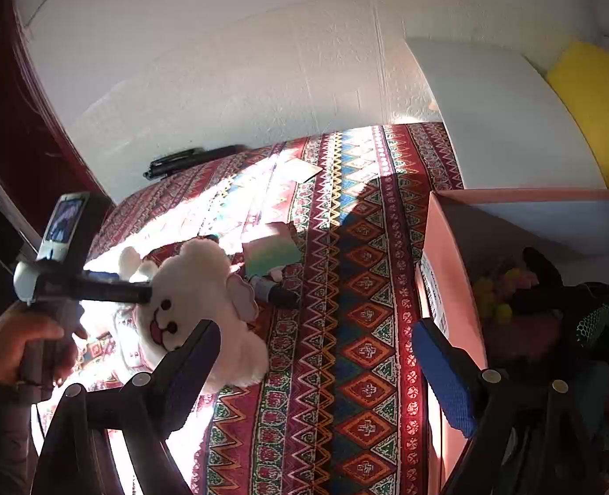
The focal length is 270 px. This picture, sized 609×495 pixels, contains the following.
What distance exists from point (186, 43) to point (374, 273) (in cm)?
66.0

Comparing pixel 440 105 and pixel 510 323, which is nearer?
pixel 510 323

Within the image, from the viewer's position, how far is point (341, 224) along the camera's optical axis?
1.189 ft

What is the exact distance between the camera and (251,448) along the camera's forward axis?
0.682ft

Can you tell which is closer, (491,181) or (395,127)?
(491,181)

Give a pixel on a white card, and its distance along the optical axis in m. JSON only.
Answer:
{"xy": [297, 168], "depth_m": 0.484}

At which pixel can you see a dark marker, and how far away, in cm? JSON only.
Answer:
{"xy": [277, 296], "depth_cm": 30.7}

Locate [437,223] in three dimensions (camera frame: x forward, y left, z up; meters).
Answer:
(0.175, -0.094, 0.017)

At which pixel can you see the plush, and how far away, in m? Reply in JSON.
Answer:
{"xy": [198, 285], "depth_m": 0.234}

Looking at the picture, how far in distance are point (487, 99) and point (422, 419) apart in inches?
18.64

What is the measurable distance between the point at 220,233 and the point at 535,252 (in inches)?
16.65

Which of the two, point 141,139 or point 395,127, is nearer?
point 395,127

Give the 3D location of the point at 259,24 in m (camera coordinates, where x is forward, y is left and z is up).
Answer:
(0.442, 0.104, 0.493)

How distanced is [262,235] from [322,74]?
42.7 centimetres

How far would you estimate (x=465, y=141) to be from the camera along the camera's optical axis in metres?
0.309

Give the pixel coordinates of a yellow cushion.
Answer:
(608, 108)

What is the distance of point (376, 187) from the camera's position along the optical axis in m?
0.392

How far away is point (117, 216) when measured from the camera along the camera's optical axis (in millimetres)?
628

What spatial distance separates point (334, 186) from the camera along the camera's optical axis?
419mm

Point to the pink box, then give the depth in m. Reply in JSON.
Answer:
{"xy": [449, 258], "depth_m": 0.154}

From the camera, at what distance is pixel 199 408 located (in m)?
0.246

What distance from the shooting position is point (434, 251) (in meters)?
0.189
